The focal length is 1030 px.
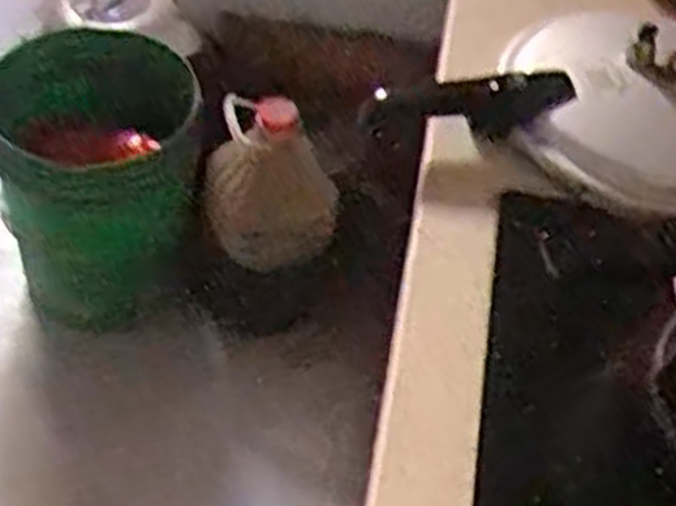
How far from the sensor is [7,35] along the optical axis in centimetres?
212.1

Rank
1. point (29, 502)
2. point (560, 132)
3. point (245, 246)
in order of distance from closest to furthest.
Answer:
1. point (560, 132)
2. point (29, 502)
3. point (245, 246)

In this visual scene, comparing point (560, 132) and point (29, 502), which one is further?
point (29, 502)

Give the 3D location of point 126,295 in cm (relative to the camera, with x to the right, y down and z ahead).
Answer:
(-33.7, 6.9, 163.4)

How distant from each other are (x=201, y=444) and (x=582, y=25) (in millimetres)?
874

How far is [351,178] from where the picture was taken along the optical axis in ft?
5.109

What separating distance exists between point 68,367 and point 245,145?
45.8 centimetres

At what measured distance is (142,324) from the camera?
1648mm

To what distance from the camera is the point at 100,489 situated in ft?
4.954

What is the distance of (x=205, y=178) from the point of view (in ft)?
5.089

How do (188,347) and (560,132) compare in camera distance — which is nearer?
(560,132)

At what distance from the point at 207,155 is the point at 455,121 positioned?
2.142 ft

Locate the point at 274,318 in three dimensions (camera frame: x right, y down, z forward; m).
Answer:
(-0.105, 0.107, 1.690)

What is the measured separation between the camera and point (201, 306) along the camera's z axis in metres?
1.663

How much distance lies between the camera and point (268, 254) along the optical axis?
5.376 feet

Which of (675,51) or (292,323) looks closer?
(675,51)

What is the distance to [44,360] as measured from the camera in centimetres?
161.5

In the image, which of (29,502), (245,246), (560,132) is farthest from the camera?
(245,246)

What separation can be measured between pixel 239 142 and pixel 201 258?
230 mm

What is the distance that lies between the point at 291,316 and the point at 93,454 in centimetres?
38.4

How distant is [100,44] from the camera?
1562 millimetres

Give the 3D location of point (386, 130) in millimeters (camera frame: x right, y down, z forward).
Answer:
(69, -175, 1479)

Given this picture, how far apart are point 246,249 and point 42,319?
0.346 metres
